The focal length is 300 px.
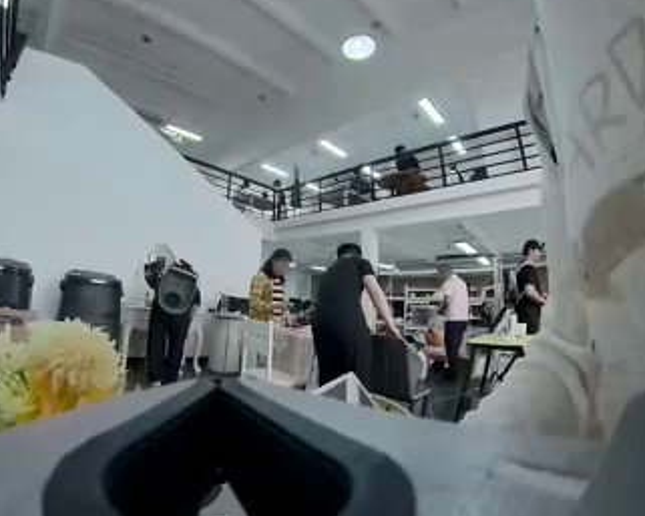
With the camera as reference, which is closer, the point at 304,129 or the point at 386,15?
the point at 386,15

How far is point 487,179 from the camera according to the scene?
4.448 metres

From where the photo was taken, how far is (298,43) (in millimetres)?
5333

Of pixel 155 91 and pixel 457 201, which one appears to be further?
pixel 155 91

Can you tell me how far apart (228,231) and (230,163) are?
17.056ft

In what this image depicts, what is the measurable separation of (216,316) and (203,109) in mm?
5905

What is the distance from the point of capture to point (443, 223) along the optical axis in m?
5.239

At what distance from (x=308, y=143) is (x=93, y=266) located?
6.712 metres

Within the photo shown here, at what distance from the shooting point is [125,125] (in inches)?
119.28

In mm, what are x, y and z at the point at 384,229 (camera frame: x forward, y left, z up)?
(5660, -1119, 491)

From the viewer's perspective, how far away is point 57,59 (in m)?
2.261

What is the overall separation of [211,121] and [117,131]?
504.3 centimetres

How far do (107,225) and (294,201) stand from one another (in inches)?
191.49

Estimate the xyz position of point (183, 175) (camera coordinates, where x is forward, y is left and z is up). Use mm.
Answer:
(3739, 1848, 1140)

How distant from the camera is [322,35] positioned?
519.3 centimetres

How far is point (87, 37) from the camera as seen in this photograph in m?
3.916

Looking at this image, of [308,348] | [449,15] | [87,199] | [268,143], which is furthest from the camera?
[268,143]

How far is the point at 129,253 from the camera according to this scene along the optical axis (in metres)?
3.015

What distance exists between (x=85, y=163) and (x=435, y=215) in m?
5.039

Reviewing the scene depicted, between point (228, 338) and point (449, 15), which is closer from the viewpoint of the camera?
point (228, 338)

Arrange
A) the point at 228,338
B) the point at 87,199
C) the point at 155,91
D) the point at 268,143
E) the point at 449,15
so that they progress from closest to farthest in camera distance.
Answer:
the point at 87,199
the point at 228,338
the point at 449,15
the point at 155,91
the point at 268,143

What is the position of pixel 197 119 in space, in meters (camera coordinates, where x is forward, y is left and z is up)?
(7.261, 3.214, 3.841)

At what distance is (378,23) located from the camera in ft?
16.291
